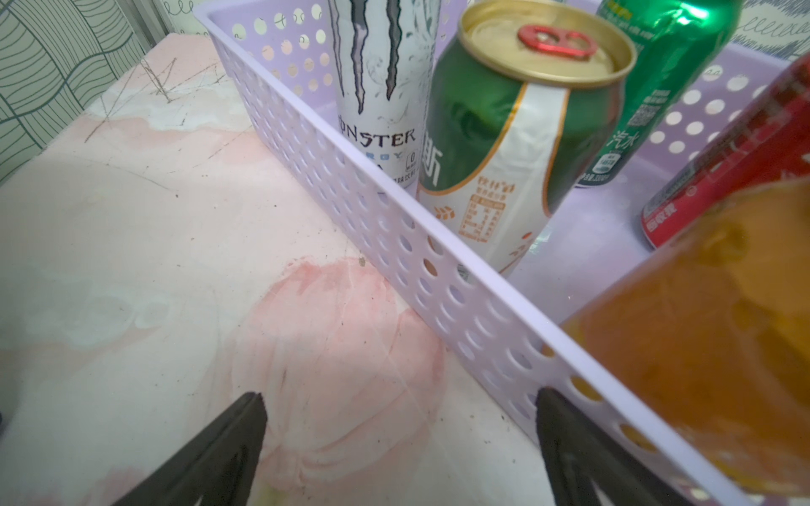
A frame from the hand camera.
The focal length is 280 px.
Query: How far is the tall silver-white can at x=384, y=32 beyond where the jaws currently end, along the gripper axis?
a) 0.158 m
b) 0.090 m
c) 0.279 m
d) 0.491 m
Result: b
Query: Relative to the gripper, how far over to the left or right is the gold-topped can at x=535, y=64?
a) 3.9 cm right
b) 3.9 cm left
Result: a
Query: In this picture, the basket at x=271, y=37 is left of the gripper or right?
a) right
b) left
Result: b
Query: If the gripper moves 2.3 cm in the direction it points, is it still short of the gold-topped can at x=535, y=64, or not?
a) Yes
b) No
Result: a
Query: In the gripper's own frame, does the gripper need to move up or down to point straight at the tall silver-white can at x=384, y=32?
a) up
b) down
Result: a
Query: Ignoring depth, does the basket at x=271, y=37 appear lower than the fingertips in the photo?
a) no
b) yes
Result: a
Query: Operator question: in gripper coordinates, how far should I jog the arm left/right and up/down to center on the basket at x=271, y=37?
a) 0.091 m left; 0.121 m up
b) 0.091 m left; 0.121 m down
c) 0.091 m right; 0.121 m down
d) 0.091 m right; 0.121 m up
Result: a
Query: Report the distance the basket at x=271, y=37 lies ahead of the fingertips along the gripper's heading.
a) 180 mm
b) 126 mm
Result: a
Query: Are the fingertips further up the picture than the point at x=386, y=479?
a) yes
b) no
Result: a
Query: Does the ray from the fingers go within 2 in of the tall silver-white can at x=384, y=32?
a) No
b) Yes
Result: a
